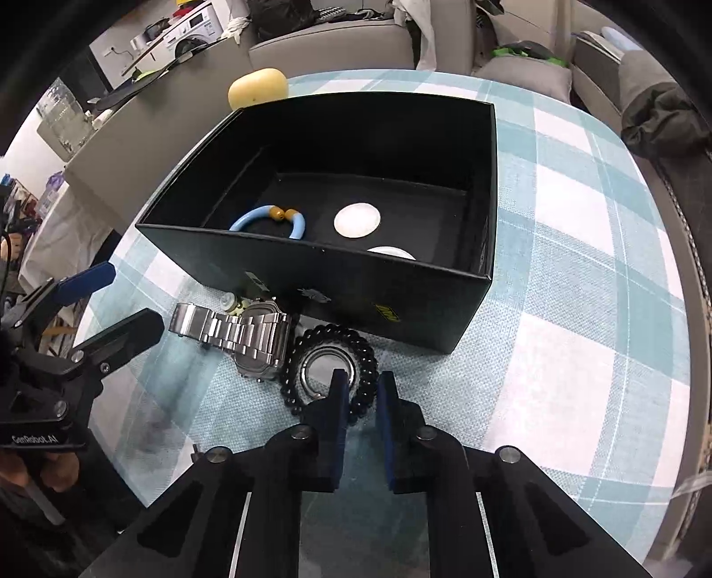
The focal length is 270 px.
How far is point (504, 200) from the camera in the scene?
16.5cm

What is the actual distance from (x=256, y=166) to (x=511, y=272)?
0.645 feet

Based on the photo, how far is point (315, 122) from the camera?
0.492ft

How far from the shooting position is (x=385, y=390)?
0.344ft

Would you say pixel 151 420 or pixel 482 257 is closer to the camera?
pixel 482 257

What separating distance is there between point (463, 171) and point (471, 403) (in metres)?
0.138

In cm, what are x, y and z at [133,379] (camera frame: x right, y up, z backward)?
(-17.9, -5.5, -15.1)

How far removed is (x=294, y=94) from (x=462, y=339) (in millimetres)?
398

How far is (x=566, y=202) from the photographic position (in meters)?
0.158

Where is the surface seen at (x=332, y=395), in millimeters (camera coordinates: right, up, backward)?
(-12, -34, -102)

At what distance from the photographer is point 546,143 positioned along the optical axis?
0.622 ft

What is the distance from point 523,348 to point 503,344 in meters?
0.012

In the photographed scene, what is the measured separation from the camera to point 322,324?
0.146m

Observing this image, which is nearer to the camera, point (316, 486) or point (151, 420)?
point (316, 486)

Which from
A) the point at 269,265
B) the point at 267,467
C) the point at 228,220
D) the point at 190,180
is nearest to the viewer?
the point at 267,467

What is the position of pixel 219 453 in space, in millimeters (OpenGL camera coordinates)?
(-43, -43, -65)

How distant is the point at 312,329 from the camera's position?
0.138m

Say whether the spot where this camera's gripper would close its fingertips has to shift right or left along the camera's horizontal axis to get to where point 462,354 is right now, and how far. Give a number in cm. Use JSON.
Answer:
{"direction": "right", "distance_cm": 4.8}

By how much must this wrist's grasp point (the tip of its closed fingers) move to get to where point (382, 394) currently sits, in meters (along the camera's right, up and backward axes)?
(0.006, 0.002, 0.023)

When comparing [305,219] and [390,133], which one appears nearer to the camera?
[390,133]

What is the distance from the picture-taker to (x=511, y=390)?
11.7 cm

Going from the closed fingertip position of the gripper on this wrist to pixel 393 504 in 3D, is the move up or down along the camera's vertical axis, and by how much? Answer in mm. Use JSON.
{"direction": "down", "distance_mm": 56}

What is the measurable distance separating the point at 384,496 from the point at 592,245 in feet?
0.673

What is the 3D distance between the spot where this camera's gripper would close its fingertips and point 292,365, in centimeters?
3.8

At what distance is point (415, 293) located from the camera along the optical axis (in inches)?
3.32

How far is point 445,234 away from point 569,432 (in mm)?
135

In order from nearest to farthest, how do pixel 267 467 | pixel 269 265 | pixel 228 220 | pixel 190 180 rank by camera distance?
1. pixel 267 467
2. pixel 269 265
3. pixel 190 180
4. pixel 228 220
